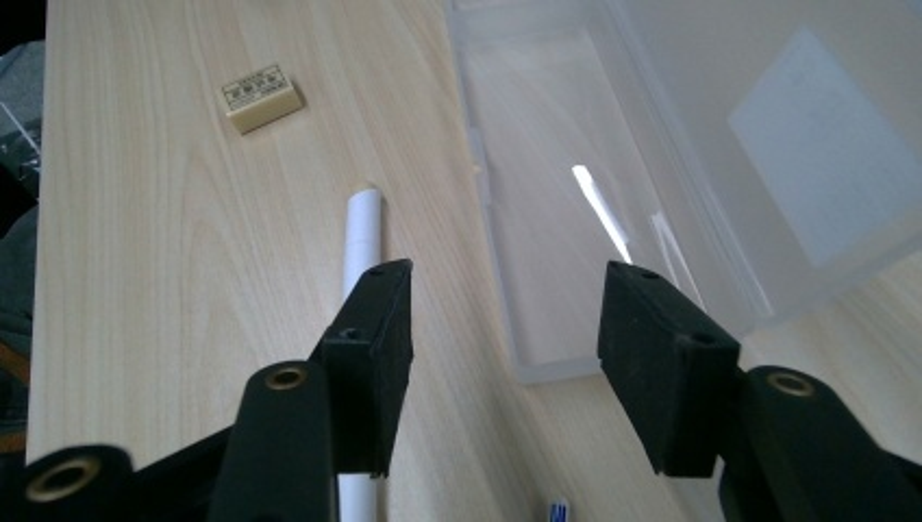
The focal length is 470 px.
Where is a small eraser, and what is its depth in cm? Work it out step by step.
Location: (257, 98)
Opposite edges: (226, 113), (290, 84)
Size in the image = √((290 − 226)² + (113 − 84)²) = 70 px
True size ≈ 3.1 cm
Depth = focal length × true size ÷ size in the image = 470 × 3.1 ÷ 70 = 20.8 cm
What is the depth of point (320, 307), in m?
0.17
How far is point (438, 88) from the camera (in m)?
0.22
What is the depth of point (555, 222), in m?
0.18
